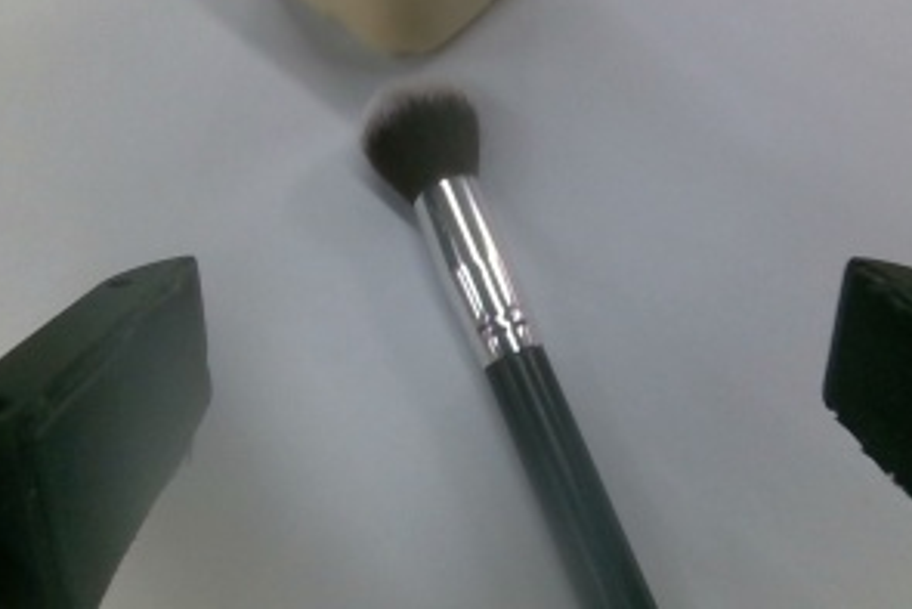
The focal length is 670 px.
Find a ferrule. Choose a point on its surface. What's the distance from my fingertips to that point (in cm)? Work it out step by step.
Where the fingertips would meet: pixel (509, 275), depth: about 11.2 cm
Ferrule: pixel (449, 208), depth: about 18.2 cm
Ahead = object depth - fingertip depth = 18.2 - 11.2 = 7.0 cm
Right of the fingertips: about -1.1 cm
Down from the fingertips: about -1.4 cm
Distance = sqrt(ahead^2 + right^2 + down^2) = sqrt(7.0^2 + (-1.1)^2 + (-1.4)^2) = 7.2 cm
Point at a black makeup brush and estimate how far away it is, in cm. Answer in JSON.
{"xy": [421, 128], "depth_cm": 18.5}
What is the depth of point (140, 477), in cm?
7.5
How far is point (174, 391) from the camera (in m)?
0.083
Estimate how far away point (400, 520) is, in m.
0.170
